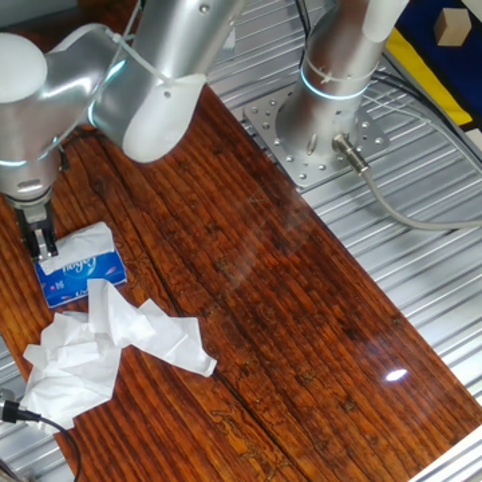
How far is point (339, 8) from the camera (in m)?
0.941
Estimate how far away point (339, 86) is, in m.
1.051
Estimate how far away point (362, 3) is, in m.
0.894
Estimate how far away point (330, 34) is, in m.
0.984
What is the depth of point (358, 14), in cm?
91.7
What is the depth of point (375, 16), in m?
0.902
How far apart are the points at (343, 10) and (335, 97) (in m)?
0.174
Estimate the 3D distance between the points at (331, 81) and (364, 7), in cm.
16.5
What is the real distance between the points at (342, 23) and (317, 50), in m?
0.075
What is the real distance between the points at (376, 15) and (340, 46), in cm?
9.1
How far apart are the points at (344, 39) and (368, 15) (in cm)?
6.9
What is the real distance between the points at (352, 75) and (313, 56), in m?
0.072
